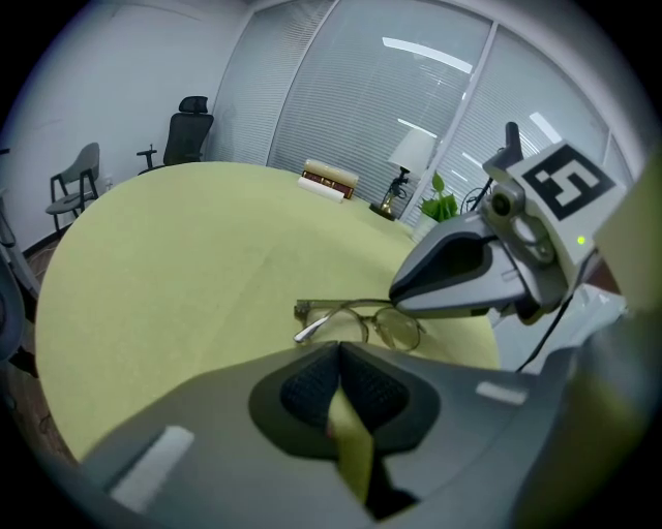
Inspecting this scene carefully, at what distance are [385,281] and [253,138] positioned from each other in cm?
151.8

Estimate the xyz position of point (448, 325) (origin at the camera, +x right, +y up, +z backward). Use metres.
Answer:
(0.169, -0.094, -0.191)

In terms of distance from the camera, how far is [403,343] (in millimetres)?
142

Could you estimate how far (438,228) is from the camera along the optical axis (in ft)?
0.430

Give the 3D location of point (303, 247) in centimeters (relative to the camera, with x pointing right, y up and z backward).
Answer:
(-4.2, 2.1, -21.3)

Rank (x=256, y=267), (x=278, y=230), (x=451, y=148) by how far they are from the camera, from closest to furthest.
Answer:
(x=256, y=267), (x=278, y=230), (x=451, y=148)

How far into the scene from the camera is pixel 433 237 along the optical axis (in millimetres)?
129

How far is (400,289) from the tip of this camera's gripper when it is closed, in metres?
0.064

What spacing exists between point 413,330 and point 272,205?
1.049 ft

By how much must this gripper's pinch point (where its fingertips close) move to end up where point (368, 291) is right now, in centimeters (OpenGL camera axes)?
(3.5, 1.7, -7.9)

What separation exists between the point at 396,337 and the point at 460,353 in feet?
0.367

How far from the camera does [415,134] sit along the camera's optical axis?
1.493 feet

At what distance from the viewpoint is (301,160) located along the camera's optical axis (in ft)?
3.140

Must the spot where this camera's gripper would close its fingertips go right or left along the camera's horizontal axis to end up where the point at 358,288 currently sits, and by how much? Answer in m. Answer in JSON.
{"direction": "right", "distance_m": 0.022}

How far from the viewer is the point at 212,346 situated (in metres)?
0.082

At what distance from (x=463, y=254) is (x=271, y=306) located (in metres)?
0.177

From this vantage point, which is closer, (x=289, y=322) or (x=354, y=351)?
(x=354, y=351)

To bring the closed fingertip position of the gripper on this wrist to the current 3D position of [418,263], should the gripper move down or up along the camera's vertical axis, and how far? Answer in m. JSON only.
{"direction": "up", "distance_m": 0.052}

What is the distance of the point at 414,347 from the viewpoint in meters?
0.141

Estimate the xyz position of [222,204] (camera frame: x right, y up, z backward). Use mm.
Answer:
(-194, 103, -230)

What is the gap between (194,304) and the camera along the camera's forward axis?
9.7cm

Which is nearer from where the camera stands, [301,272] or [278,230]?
[301,272]

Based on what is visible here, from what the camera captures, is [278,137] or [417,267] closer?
[417,267]

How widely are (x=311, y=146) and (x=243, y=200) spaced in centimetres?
90.5

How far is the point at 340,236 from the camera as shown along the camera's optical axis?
29.0 centimetres

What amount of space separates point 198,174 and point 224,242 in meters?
0.355

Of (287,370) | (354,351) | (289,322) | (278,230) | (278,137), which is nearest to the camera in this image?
(287,370)
